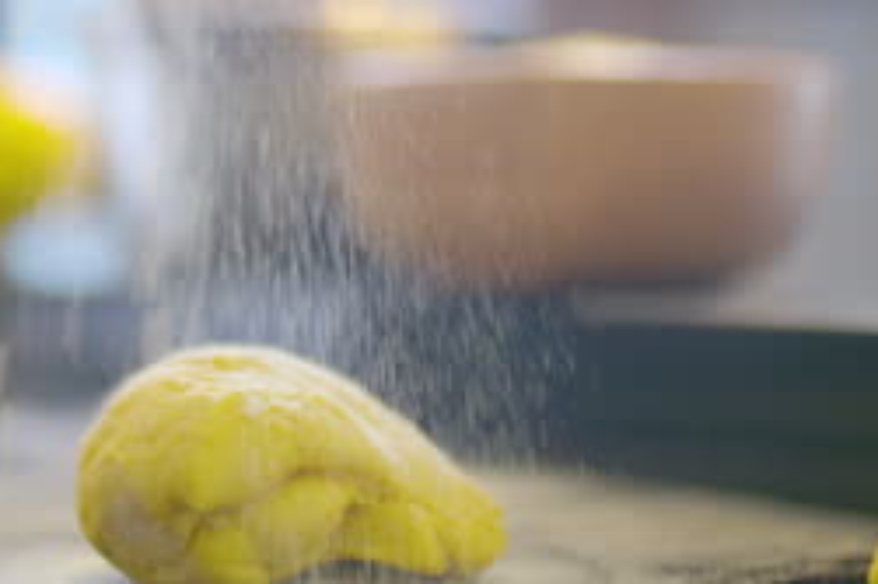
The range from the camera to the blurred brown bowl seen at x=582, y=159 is 121 cm.
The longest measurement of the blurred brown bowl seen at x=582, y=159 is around 22 cm.
